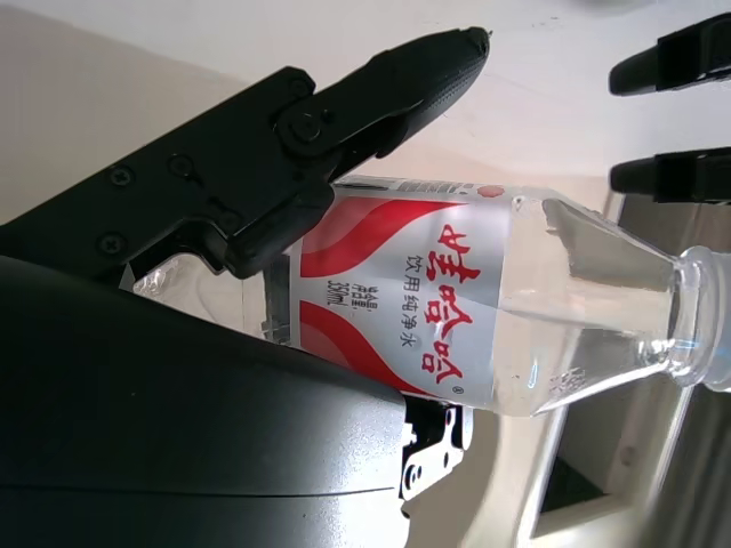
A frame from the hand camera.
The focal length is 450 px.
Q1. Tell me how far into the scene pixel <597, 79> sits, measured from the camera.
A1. 13.7in.

